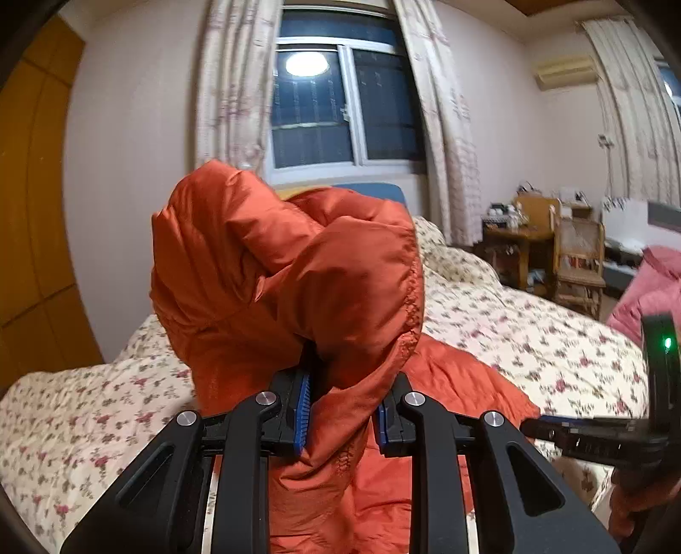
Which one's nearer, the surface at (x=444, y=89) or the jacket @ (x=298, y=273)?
The jacket @ (x=298, y=273).
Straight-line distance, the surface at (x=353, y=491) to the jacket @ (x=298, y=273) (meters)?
0.195 meters.
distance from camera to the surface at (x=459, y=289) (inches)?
26.0 inches.
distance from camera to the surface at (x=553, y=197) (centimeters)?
139.5 centimeters.
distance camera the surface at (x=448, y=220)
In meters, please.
1.462 meters.
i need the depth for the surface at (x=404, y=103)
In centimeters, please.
150.4 centimeters.
